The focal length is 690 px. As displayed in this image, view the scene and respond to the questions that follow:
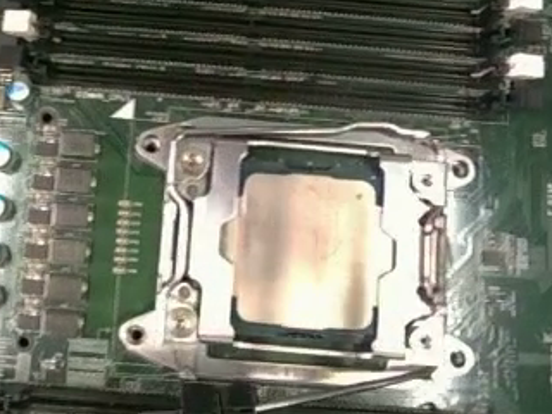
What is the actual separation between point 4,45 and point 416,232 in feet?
0.42

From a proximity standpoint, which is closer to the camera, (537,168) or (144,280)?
(144,280)

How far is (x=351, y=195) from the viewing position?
20.3 centimetres

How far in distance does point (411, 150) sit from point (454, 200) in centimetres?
2.0

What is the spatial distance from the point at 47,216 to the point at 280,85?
0.08m

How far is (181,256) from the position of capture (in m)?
0.20

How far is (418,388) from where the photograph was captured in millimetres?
209

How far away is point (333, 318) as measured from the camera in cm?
20.0

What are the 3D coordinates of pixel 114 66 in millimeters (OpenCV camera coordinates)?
(-48, -42, 200)

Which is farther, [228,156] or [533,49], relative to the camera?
[533,49]

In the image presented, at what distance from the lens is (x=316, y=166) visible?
0.683ft

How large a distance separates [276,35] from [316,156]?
0.128 ft

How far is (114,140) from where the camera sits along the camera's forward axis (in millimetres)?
200

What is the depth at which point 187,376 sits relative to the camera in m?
0.20

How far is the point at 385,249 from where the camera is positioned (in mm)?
206

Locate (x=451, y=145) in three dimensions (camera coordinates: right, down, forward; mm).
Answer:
(53, -19, 219)

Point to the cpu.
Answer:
(311, 254)
